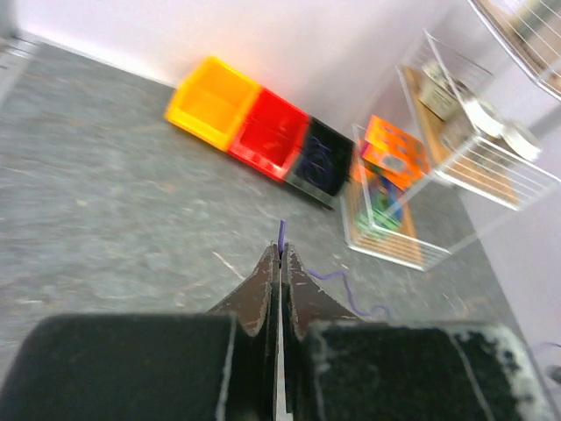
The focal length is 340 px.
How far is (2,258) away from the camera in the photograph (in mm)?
403

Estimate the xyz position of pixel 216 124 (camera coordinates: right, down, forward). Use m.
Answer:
(-0.143, -0.177, 0.703)

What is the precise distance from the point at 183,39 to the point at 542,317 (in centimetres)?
100.1

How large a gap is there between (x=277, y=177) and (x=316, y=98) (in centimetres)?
26.0

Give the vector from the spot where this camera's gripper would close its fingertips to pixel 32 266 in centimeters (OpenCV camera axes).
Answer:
(-30.5, 4.7, 26.4)

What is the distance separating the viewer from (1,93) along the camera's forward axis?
20.57 inches

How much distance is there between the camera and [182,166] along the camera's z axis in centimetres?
60.6

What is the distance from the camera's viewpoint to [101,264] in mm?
451

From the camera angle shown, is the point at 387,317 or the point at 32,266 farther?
the point at 387,317

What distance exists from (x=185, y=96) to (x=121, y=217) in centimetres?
26.9

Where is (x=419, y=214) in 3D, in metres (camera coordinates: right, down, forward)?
(0.341, 0.008, 0.876)

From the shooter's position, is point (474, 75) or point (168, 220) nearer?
point (168, 220)

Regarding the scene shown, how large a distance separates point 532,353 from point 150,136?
3.118 ft

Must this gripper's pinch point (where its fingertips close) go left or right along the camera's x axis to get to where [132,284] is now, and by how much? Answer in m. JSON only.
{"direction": "left", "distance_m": 0.202}

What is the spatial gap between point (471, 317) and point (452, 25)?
612 mm

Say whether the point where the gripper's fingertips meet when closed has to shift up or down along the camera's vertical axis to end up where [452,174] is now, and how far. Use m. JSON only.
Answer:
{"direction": "up", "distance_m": 0.077}

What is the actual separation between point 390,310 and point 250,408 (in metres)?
0.642

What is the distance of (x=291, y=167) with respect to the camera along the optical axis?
0.658 metres

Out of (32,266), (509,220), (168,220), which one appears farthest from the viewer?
(509,220)

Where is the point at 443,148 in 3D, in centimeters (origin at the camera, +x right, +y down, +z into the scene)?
(25.3, -10.1, 55.0)

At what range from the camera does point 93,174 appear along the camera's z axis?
51.7 cm

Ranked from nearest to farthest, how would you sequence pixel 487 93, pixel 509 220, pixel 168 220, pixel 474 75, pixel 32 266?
pixel 32 266 → pixel 168 220 → pixel 474 75 → pixel 487 93 → pixel 509 220

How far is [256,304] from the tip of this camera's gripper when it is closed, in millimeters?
64

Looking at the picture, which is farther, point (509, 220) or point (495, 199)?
point (509, 220)

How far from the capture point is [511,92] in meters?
0.827

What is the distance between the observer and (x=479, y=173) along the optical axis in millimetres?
561

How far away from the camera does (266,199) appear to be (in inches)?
25.77
